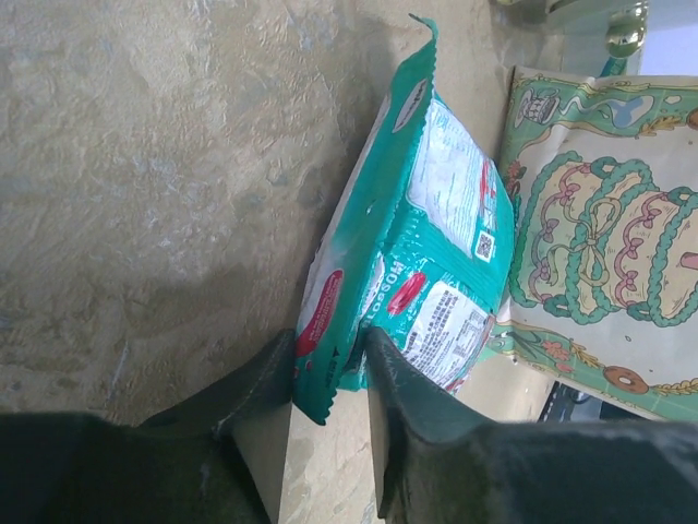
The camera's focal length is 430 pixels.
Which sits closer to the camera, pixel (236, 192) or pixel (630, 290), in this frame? pixel (236, 192)
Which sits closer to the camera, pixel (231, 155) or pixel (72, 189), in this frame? pixel (72, 189)
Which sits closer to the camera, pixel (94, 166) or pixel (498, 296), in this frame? pixel (94, 166)
